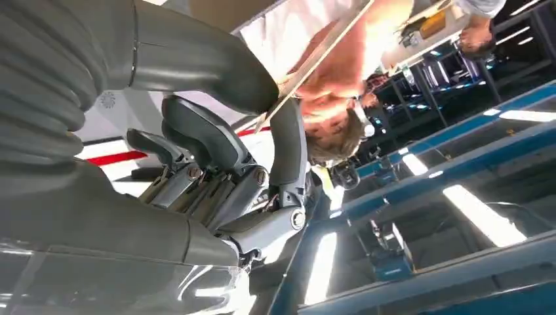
[request] In terms of distance from the camera, does the spot at x=427, y=180 exceed the spot at x=522, y=258?
Options: No | Yes
[reply] Yes
[request] Does the spot at x=497, y=266 or the spot at x=454, y=25 sit farther from the camera?
Options: the spot at x=497, y=266 | the spot at x=454, y=25
[reply] the spot at x=454, y=25
[request] Estimate depth: the spot at x=406, y=287.
Options: 1.0m | 2.0m | 0.5m
[reply] 2.0m
[request] camera to the spot at x=373, y=243 distance pls
Options: 3.5m | 2.2m | 1.4m
[reply] 2.2m
[request] What is the depth value of the spot at x=414, y=285?
Options: 3.5m | 2.0m
[reply] 2.0m
[request] What's the 3D distance the spot at x=373, y=243 to the spot at x=427, y=180?
Options: 1.2m | 1.8m
[reply] 1.8m
